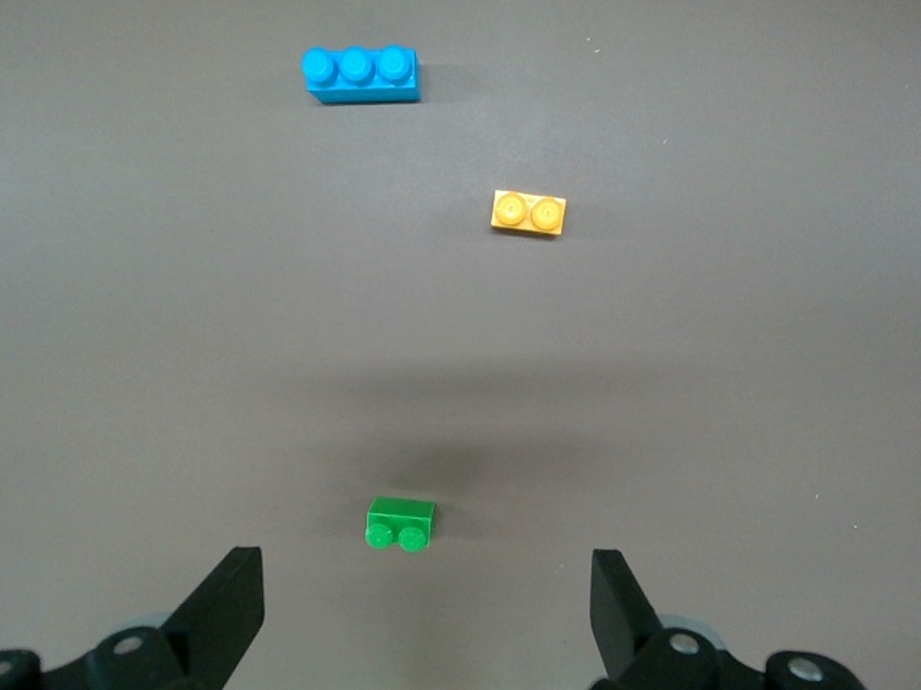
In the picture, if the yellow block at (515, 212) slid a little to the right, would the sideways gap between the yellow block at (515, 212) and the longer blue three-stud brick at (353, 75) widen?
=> yes
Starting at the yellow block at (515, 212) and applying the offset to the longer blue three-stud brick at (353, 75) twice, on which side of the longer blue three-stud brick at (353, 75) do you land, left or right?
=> left
